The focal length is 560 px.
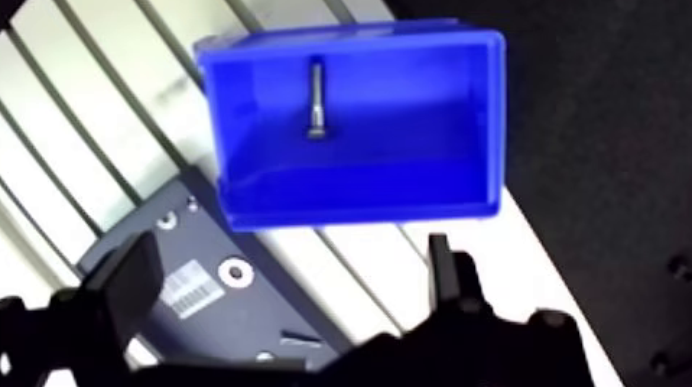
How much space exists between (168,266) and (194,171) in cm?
8.5

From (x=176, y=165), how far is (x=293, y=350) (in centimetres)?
17.1

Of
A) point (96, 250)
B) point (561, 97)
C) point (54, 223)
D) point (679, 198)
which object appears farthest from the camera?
point (679, 198)

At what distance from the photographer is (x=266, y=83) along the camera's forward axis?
34.4 cm

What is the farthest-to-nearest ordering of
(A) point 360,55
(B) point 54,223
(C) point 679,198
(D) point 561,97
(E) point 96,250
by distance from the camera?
(C) point 679,198, (D) point 561,97, (B) point 54,223, (E) point 96,250, (A) point 360,55

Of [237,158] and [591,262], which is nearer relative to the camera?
[237,158]

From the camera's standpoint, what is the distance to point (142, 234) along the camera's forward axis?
16.2 centimetres

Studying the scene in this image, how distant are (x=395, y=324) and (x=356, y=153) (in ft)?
0.487

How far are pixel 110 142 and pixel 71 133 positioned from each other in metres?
0.035

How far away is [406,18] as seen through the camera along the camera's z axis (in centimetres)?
120.2

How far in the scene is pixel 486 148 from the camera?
0.950 ft

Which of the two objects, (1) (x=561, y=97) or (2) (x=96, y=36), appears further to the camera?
(1) (x=561, y=97)

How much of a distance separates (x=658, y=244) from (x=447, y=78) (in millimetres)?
1384

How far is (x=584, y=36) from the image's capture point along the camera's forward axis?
119.9cm

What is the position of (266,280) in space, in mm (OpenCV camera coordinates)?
(-59, 64, 404)

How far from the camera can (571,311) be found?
0.407 meters

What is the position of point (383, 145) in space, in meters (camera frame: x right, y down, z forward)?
(0.024, -0.031, 0.354)

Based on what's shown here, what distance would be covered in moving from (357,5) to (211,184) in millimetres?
157

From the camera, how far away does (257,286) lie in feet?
1.334

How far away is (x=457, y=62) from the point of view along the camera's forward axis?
0.330 m

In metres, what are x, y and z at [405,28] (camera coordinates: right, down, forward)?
(0.032, -0.090, 0.291)

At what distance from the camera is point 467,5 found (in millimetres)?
1186
